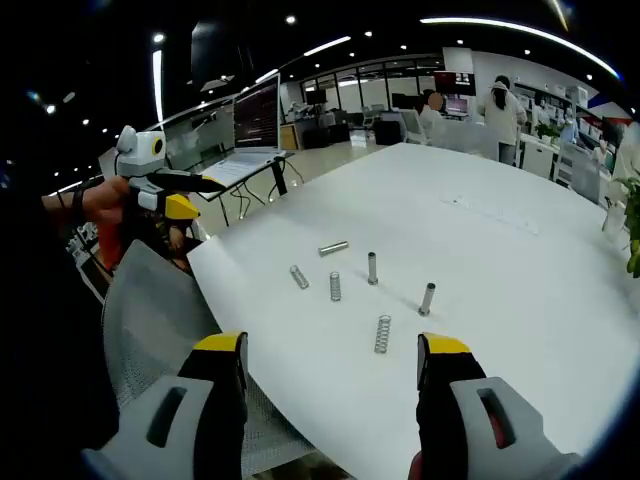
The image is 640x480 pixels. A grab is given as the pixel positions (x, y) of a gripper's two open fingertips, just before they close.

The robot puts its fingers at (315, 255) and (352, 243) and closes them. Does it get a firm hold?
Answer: Yes

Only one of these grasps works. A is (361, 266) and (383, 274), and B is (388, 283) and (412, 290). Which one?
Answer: A

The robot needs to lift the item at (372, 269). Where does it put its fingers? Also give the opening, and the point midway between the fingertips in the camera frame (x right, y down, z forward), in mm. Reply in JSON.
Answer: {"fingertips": [[355, 271], [389, 268]], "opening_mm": 52, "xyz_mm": [68, 39, 315]}

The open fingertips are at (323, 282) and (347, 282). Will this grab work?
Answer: Yes

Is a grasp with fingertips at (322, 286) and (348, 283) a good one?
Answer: Yes

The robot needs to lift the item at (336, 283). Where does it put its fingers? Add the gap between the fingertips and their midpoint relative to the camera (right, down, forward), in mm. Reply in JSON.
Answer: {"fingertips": [[324, 285], [346, 283]], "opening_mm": 35, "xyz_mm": [12, 66, 339]}

